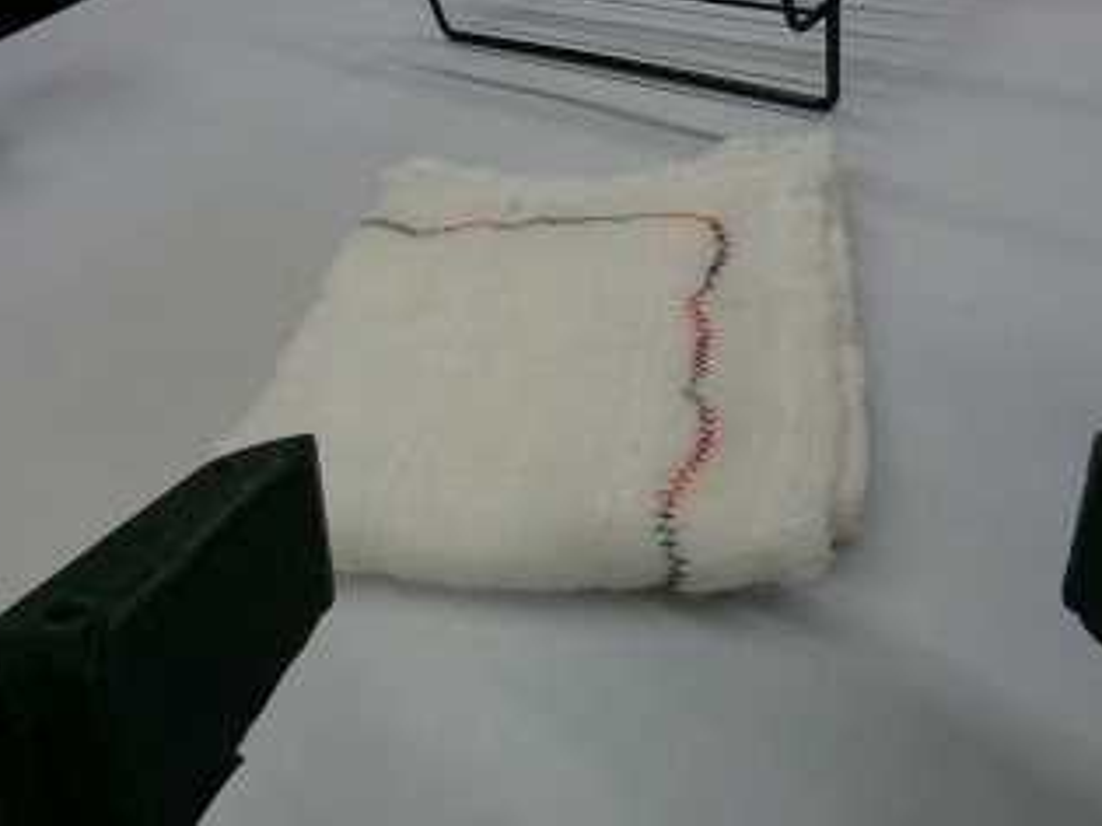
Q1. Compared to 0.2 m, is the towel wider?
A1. No

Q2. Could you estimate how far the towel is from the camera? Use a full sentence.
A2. Measured from the camera, the towel is 0.181 m away.

